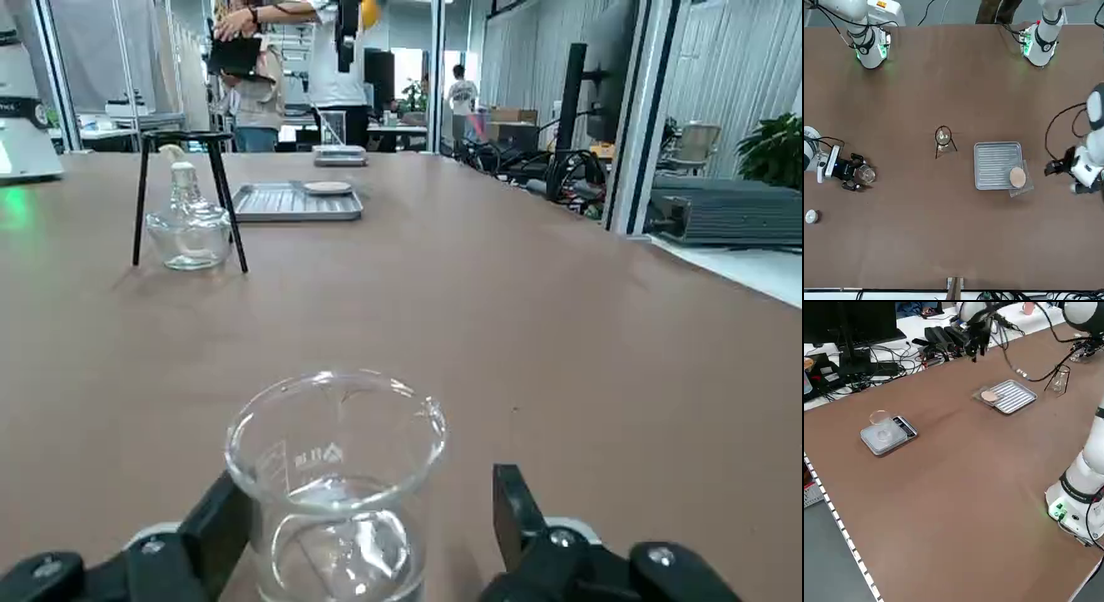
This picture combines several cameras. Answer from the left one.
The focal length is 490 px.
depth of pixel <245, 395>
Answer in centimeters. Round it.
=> 27 cm
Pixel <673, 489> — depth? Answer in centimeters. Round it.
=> 21 cm
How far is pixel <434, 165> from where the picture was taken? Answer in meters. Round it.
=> 1.36 m
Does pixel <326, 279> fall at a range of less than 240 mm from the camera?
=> No
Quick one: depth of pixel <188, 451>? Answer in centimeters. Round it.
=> 23 cm
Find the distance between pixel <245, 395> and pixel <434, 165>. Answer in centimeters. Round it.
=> 119 cm
